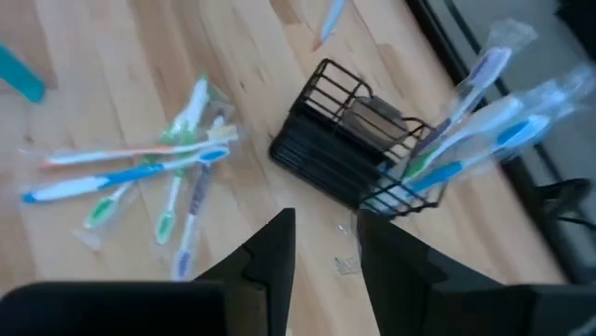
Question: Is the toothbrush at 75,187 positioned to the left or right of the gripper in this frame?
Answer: Left.

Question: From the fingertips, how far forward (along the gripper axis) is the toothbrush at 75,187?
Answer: 15.5 cm.

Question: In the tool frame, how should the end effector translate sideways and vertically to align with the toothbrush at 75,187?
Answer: Left 21.4 cm / down 5.6 cm.

